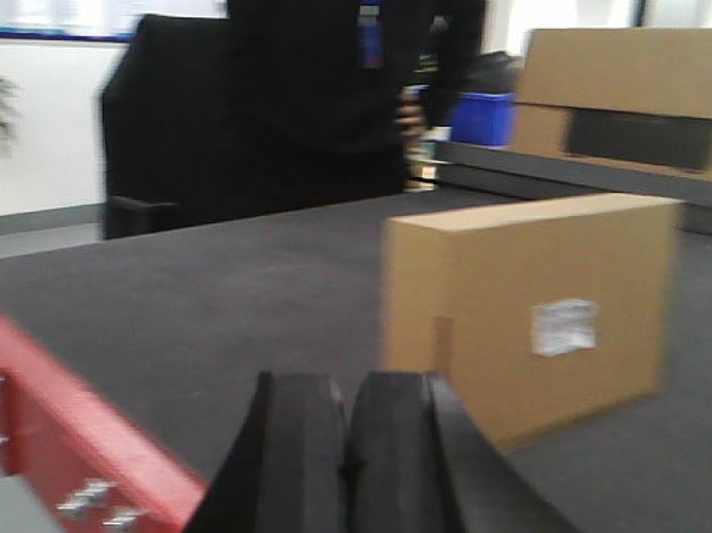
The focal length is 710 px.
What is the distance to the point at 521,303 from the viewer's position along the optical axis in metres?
0.45

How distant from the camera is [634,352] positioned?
0.54 meters

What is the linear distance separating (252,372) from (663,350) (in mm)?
363

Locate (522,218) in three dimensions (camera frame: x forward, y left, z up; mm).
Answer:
(440, -103, 30)

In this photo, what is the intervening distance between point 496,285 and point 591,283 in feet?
0.32

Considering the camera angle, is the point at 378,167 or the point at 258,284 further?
the point at 378,167

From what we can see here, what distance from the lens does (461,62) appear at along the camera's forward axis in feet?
5.07

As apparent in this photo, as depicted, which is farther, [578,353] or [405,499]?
[578,353]

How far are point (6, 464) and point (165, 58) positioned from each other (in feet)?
4.80

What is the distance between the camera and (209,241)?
3.021 feet

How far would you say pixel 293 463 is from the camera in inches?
3.78

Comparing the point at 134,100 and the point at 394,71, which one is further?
the point at 134,100

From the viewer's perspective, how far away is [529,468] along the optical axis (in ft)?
1.52

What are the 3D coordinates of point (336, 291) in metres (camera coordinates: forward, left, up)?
(0.744, 0.020, -0.026)

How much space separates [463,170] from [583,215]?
925 mm

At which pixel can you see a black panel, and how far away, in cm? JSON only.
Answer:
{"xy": [640, 137], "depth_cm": 116.4}

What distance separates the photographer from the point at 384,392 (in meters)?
0.11

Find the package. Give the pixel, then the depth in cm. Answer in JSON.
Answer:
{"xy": [536, 311], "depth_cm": 46.2}

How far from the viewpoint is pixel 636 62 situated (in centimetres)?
115.4
